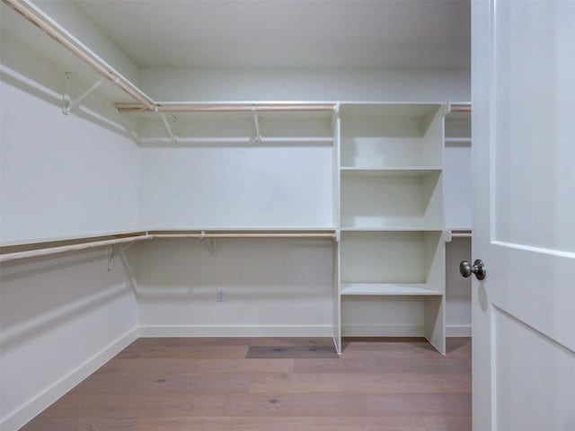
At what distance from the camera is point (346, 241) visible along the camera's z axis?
8.11 feet

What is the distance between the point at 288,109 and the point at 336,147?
477 millimetres

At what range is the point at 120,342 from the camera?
220 centimetres

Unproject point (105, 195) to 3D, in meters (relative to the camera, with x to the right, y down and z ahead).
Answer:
(-1.33, -0.15, 2.02)

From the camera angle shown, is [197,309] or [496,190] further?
[197,309]

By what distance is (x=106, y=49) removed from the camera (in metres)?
2.06

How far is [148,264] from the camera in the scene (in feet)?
8.08

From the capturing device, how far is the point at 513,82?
2.54 feet

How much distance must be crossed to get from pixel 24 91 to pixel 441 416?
9.23 ft

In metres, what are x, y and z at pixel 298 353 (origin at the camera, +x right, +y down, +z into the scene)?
(0.09, 1.07, 2.14)

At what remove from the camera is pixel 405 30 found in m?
1.99

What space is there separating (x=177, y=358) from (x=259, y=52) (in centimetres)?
248

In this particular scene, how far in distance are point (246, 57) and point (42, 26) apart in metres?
1.39

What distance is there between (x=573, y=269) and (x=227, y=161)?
2.27 m

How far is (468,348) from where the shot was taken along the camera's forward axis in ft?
7.32

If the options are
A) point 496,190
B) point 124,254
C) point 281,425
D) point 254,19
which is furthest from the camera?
point 124,254

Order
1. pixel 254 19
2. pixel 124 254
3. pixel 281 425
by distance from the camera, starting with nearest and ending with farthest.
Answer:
pixel 281 425
pixel 254 19
pixel 124 254

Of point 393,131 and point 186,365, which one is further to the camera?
point 393,131

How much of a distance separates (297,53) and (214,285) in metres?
2.10

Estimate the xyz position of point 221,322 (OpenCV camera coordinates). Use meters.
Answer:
(-0.59, 0.96, 2.47)

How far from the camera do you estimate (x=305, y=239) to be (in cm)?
244

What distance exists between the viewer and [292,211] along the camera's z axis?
2445 mm
